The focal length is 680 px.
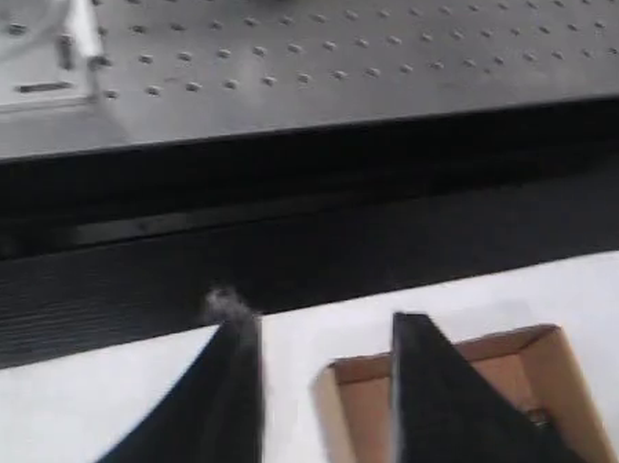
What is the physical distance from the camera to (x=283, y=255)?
42.8 cm

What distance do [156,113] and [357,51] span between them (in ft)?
0.457

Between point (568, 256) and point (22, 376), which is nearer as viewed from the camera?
point (22, 376)

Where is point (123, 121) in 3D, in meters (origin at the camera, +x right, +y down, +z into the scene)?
(-0.108, -0.064, 0.392)

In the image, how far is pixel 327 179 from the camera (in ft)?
1.530

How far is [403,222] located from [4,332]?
0.816 ft

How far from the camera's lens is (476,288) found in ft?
1.477

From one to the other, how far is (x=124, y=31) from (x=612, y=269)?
0.363 meters

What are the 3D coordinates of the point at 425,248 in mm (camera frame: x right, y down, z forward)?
(76, 11, 450)

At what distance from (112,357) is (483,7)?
0.341 meters

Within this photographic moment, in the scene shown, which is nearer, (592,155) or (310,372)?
(310,372)

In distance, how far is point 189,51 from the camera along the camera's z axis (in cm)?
41.8

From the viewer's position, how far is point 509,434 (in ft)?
0.262

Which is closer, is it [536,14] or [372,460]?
[372,460]

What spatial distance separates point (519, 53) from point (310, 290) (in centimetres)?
22.2

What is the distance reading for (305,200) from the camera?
0.460 m

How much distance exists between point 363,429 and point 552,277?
167 millimetres

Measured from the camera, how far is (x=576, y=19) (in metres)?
0.491

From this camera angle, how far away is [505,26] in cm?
47.5

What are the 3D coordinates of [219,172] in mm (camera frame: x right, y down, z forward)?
(-57, -37, 433)

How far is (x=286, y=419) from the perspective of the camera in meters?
0.401
